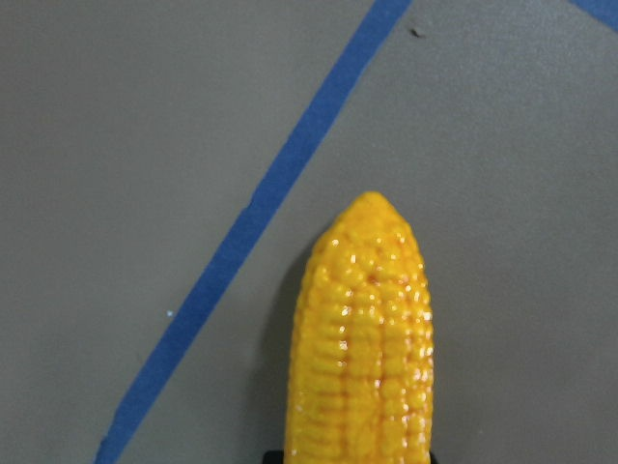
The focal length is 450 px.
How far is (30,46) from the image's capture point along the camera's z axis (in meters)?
0.151

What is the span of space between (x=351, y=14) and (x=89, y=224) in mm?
113

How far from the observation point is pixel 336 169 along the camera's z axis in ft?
0.486

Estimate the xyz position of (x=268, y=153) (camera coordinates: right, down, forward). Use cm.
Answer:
(-1.3, -2.6, 14.9)

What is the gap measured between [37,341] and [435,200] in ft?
0.489

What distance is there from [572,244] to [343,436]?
0.096 m

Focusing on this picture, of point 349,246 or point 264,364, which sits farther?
point 264,364

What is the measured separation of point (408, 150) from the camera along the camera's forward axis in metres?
0.146

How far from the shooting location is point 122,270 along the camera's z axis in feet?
0.511

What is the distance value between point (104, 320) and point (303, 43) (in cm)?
11.7

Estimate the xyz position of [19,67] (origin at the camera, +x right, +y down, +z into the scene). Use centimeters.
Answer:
(-9.9, -5.6, 15.2)

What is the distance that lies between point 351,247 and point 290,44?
0.234 ft

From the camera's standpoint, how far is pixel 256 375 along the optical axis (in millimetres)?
156

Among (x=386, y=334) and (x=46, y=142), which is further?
(x=46, y=142)

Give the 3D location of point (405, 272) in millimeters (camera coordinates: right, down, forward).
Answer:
(27, 12, 124)

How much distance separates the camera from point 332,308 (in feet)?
0.395

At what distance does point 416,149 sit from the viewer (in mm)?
146

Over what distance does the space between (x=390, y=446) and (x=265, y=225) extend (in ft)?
0.252

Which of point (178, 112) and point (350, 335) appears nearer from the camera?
point (350, 335)

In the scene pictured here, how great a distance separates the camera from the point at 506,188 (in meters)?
0.145

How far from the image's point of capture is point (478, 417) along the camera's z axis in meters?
0.153
